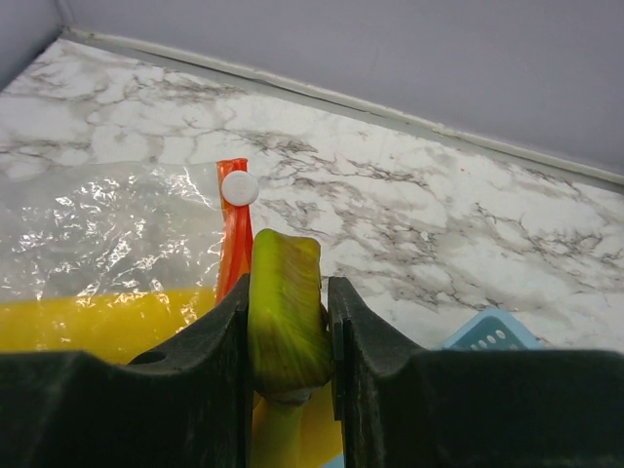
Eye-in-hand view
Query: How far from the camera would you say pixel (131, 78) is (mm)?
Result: approximately 538 millimetres
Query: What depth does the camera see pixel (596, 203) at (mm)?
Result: approximately 467 millimetres
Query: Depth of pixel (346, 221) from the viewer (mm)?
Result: approximately 440 millimetres
